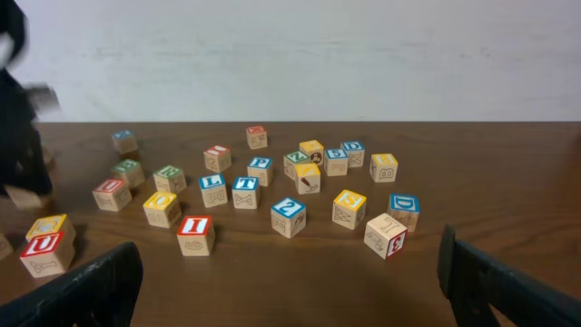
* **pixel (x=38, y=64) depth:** 23in
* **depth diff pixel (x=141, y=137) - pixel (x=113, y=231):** 9in
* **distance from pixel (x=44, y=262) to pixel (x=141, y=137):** 13in
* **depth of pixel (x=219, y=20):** 21in
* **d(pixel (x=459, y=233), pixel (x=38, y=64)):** 31in
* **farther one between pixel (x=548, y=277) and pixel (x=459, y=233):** pixel (x=459, y=233)
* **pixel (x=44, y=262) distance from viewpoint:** 11in
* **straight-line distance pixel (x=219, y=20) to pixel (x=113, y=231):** 16in
